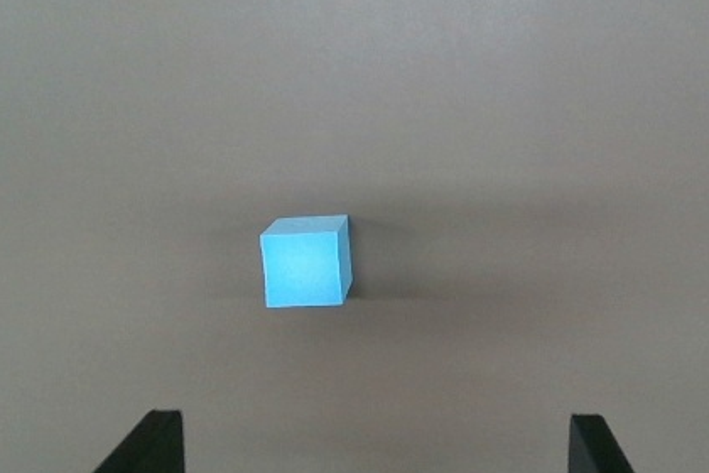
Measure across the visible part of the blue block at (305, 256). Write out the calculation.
Actual size ≈ 7.4 cm
Edges: (303, 216), (309, 306)
Apparent size = √((309 - 303)² + (306 - 216)²) = 90 px
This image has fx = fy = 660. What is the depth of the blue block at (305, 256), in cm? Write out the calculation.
Distance = focal length × actual size / apparent size = 660 × 7.4 / 90 = 54.3 cm
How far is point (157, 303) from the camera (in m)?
0.582
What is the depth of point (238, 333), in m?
0.586
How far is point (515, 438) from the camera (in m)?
0.601
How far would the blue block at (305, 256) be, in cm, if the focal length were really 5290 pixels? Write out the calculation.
Distance = focal length × actual size / apparent size = 5290 × 7.4 / 90 = 435.0 cm
